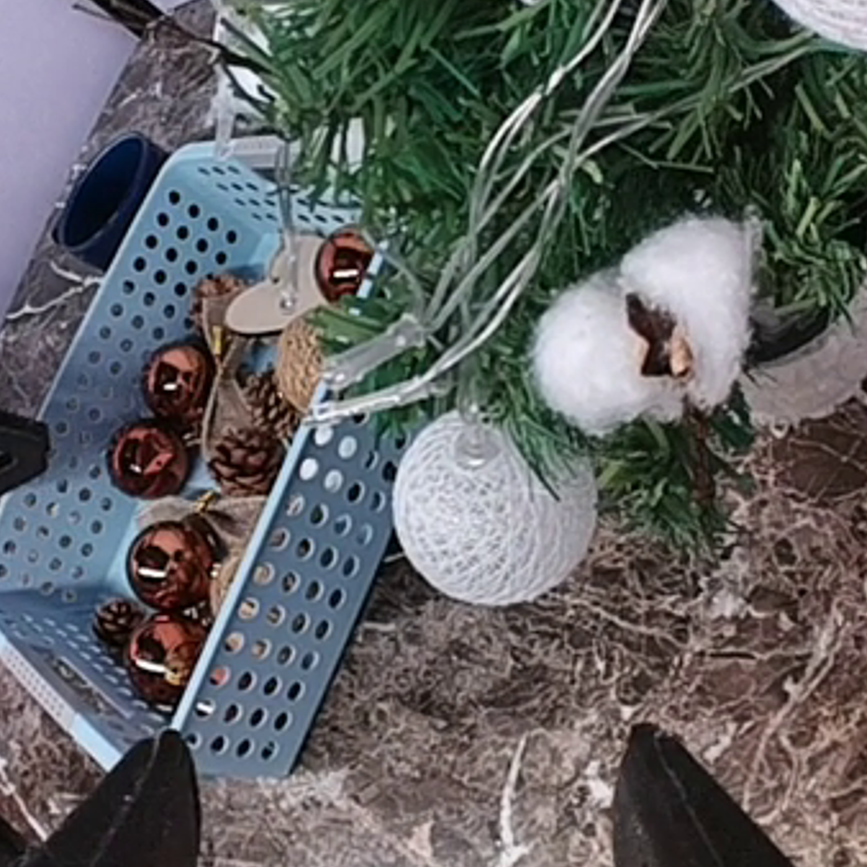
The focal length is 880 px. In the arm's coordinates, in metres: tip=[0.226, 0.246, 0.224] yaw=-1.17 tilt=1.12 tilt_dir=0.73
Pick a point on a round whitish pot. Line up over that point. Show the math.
Round whitish pot: pixel (832, 350)
Going straight down, the gripper lands at: (779, 790)
Offset right in the picture ≈ 0.049 m
Offset up in the picture ≈ 0.127 m
Picture right, in the arm's axes = (cos(yaw), sin(yaw)) = (cos(-1.17), sin(-1.17)) = (0.390, -0.921)
Picture up, in the arm's axes = (-sin(yaw), cos(yaw)) = (0.921, 0.390)
Move = offset right · picture right + offset up · picture up = 0.049 · (0.390, -0.921) + 0.127 · (0.921, 0.390) = (0.136, 0.004) m
Goal = tip + move = (0.226, 0.246) + (0.136, 0.004) = (0.362, 0.250) m
Distance to move = √(0.136² + 0.004²) = 0.136 m
Lined up to begin with (within 0.02 m)? 0.136 ≥ 0.02, so no
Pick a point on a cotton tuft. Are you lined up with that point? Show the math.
Cotton tuft: pixel (645, 337)
Going straight down, the gripper lands at: (779, 790)
Offset right in the picture ≈ 0.022 m (as if seen from straight overhead; perspective puts the point's pixel left of the landing spot)
Offset up in the picture ≈ 0.078 m
Picture right, in the arm's axes = (cos(yaw), sin(yaw)) = (cos(-1.17), sin(-1.17)) = (0.390, -0.921)
Picture up, in the arm's axes = (-sin(yaw), cos(yaw)) = (0.921, 0.390)
Move = offset right · picture right + offset up · picture up = 0.022 · (0.390, -0.921) + 0.078 · (0.921, 0.390) = (0.080, 0.010) m
Goal = tip + move = (0.226, 0.246) + (0.080, 0.010) = (0.306, 0.256) m
Distance to move = √(0.080² + 0.010²) = 0.081 m
Lined up (within 0.02 m)? 0.081 ≥ 0.02, so no
